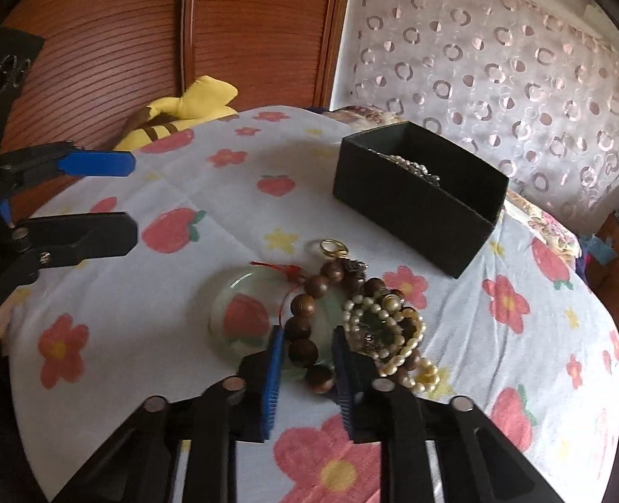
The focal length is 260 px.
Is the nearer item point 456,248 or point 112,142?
point 456,248

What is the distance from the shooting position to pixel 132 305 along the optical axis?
5.26 inches

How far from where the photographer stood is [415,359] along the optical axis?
0.12 meters

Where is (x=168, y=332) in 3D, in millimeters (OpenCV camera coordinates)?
(-79, 44, 126)

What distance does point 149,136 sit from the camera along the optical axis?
480 millimetres

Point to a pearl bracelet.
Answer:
[388,323]

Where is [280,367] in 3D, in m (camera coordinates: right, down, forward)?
(-0.012, 0.046, 0.098)

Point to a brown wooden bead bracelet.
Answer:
(303,305)

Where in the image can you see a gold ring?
(333, 247)

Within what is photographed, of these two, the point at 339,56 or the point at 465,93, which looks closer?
the point at 465,93

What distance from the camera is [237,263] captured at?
0.17 m

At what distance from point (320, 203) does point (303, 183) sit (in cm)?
3.3

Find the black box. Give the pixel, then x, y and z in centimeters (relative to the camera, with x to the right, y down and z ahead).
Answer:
(411,212), at (7.3, -2.8, 17.6)

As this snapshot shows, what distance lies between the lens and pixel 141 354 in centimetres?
11.4

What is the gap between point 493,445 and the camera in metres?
0.04

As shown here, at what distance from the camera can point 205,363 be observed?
118 mm

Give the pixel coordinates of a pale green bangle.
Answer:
(224, 318)

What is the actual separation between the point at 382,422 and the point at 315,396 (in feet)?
0.19

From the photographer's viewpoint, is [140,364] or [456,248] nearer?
[140,364]

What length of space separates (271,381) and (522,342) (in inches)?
7.38

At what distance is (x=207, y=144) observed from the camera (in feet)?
0.94

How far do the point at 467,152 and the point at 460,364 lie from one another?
206 mm
